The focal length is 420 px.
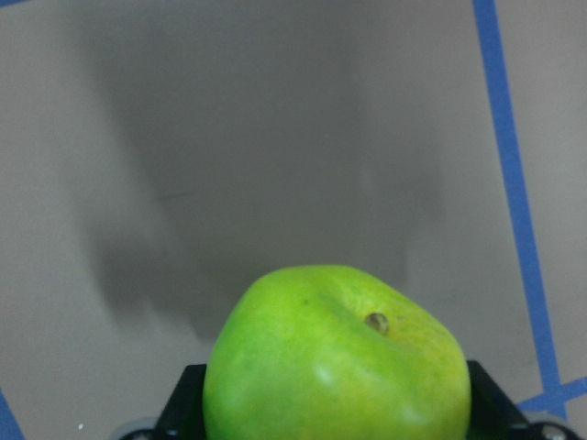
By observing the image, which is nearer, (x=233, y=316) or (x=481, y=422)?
(x=481, y=422)

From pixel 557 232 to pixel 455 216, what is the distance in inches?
2.22

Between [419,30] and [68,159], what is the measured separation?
15.8 cm

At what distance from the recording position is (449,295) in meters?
0.21

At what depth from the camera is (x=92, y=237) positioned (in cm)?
17.9

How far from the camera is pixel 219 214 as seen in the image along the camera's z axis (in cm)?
18.6

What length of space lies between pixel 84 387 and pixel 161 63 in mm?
146

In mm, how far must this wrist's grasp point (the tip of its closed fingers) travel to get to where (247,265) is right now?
60

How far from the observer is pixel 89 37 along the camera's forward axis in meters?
0.17

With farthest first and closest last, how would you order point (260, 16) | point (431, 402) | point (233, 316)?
point (260, 16), point (233, 316), point (431, 402)

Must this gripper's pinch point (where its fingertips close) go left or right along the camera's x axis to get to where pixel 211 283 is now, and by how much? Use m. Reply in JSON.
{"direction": "left", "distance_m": 0.051}

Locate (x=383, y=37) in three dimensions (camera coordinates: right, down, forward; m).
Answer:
(0.037, -0.079, 0.183)

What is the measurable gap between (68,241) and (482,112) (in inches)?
7.57

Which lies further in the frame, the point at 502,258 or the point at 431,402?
the point at 502,258

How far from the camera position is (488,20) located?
0.19 meters

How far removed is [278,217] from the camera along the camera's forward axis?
19.0 centimetres

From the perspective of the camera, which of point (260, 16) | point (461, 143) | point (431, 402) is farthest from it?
point (461, 143)

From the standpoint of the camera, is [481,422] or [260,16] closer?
[481,422]

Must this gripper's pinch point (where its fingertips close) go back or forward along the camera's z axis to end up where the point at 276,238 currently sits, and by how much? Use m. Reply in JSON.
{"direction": "forward", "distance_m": 0.032}

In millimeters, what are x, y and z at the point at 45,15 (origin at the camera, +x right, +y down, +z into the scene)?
(-97, -78, 161)

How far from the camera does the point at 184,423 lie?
0.12 metres

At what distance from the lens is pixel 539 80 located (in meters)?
0.20

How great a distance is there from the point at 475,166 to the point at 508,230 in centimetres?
3.7

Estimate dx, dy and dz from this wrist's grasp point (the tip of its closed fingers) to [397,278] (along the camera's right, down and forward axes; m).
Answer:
(0.036, -0.030, 0.044)

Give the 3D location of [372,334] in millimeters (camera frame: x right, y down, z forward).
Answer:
(23, 36, 131)

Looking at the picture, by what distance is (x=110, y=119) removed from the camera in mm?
172

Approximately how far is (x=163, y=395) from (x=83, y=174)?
0.348 ft
